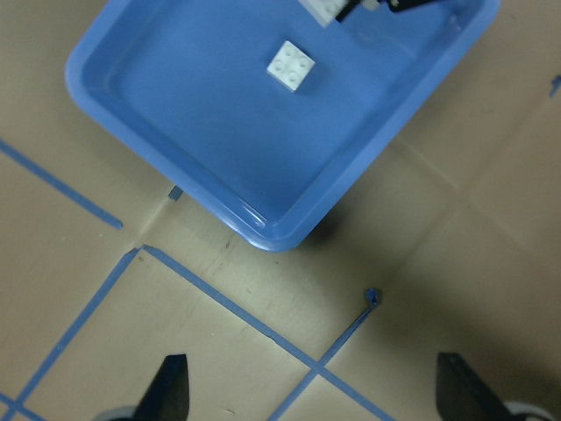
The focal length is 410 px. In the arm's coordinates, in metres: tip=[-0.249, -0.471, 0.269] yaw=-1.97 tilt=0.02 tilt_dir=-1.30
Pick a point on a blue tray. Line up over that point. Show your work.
Blue tray: at (168, 74)
Spot straight below the gripper: (295, 249)
Gap right in the picture ~ -0.122 m
Gap up in the picture ~ 0.171 m
Picture right, in the arm's axes = (cos(yaw), sin(yaw)) = (cos(-1.97), sin(-1.97)) = (-0.389, -0.921)
Picture up, in the arm's axes = (-sin(yaw), cos(yaw)) = (0.921, -0.389)
Move = gap right * picture right + gap up * picture up = -0.122 * (-0.389, -0.921) + 0.171 * (0.921, -0.389) = (0.205, 0.046) m
Target = tip + move = (-0.249, -0.471) + (0.205, 0.046) = (-0.044, -0.425) m
Length of the move = sqrt(0.205**2 + 0.046**2) = 0.210 m
Lined up before the move (within 0.02 m)? 0.210 >= 0.02, so no
